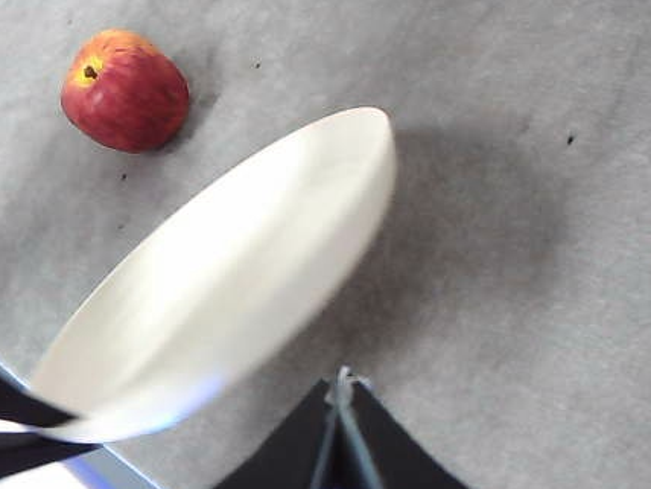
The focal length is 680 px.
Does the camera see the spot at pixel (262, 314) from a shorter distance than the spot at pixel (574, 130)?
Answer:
yes
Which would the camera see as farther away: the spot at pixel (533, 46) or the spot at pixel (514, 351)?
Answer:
the spot at pixel (533, 46)
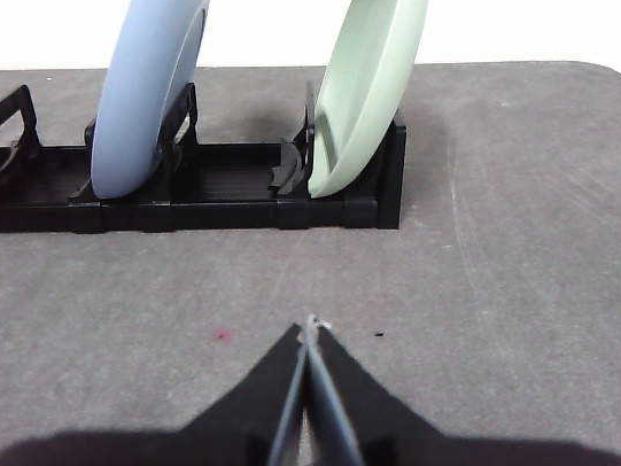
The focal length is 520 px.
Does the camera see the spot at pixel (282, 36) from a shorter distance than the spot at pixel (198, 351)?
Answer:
no
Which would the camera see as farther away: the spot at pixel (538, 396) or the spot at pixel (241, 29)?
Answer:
the spot at pixel (241, 29)
